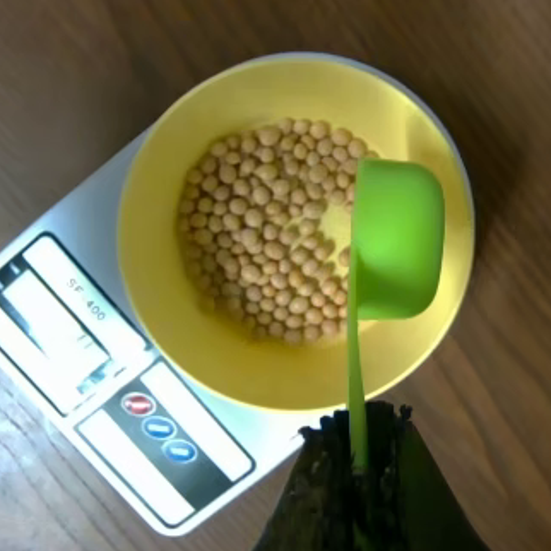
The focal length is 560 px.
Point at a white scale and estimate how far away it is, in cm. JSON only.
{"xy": [182, 445], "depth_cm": 25.5}
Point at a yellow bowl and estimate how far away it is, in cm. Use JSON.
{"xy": [314, 86], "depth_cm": 19.6}
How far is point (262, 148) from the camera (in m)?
0.216
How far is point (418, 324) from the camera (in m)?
0.204
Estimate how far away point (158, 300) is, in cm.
19.5
